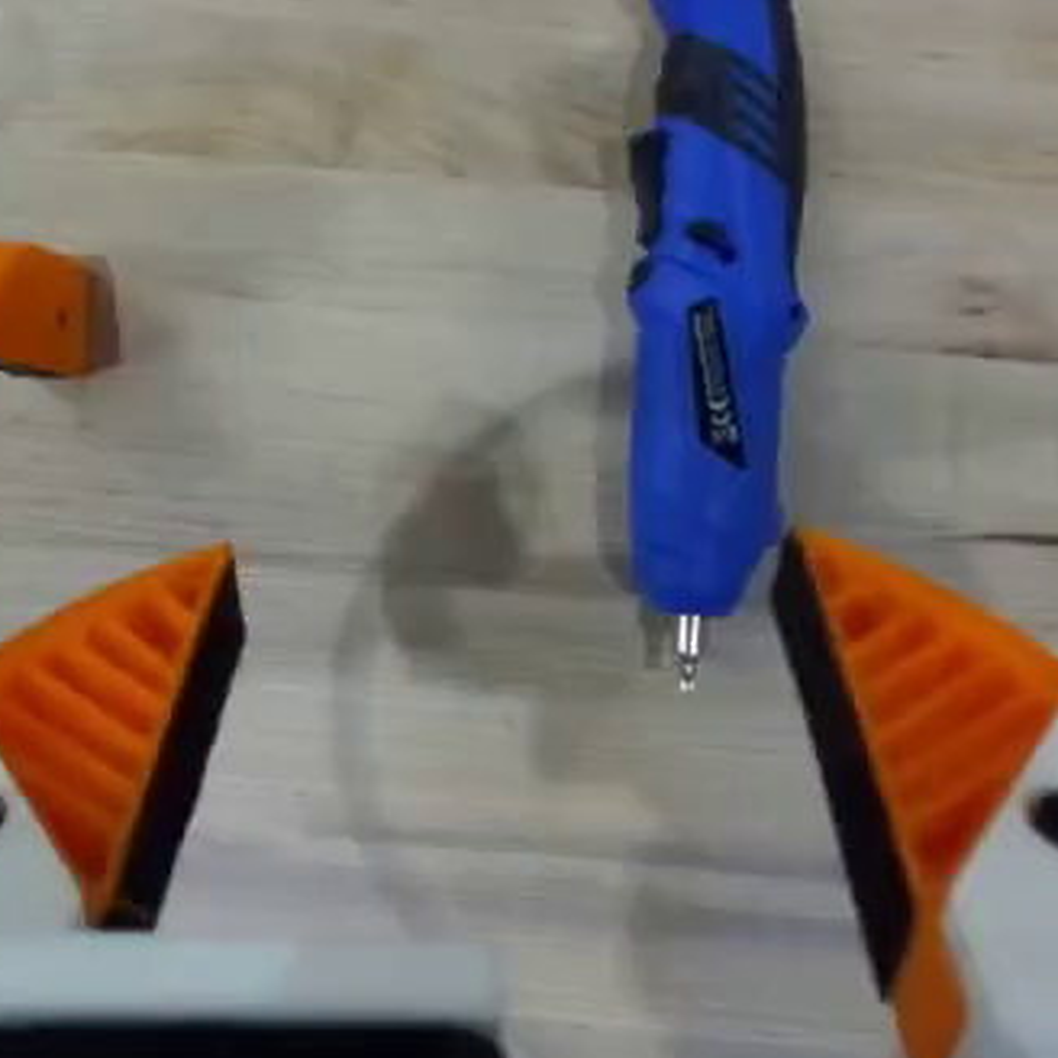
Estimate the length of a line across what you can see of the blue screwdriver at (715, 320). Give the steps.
Actual size ≈ 5.2 cm
Edge pixels: (637, 320), (804, 320)
Size in the image = 804 − 637 = 167 px
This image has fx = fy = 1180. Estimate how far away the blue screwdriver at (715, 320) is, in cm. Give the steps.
Depth = focal length × actual size / size in the image = 1180 × 5.2 / 167 = 36.7 cm
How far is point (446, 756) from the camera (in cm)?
40.6
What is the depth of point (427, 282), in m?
0.400
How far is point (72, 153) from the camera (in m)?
0.404
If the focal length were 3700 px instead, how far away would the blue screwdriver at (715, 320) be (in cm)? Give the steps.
Depth = focal length × actual size / size in the image = 3700 × 5.2 / 167 = 115.2 cm
